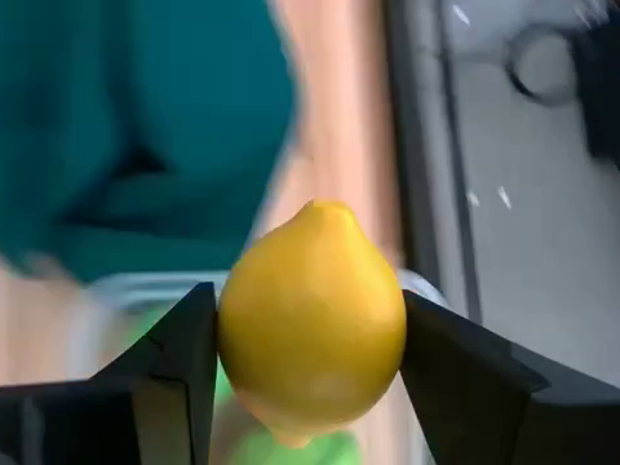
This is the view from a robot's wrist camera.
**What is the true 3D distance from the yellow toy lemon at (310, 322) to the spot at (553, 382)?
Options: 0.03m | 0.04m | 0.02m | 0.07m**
0.04m

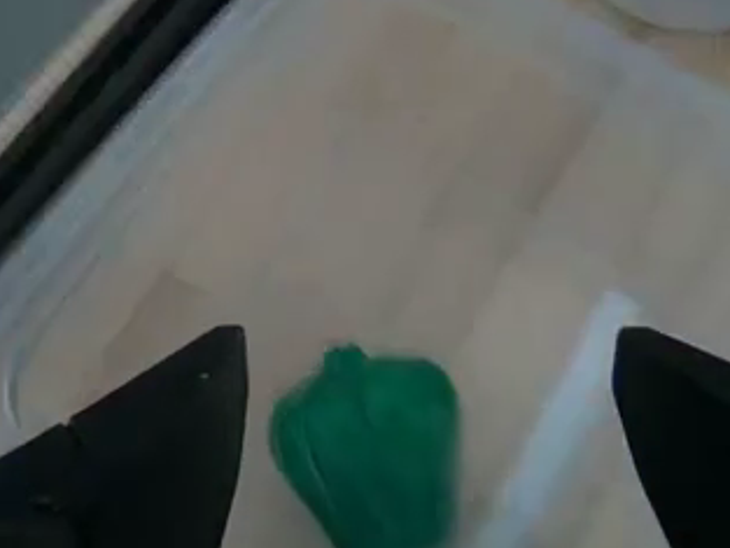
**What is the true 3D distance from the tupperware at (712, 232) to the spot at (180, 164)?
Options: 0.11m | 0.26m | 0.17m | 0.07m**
0.17m

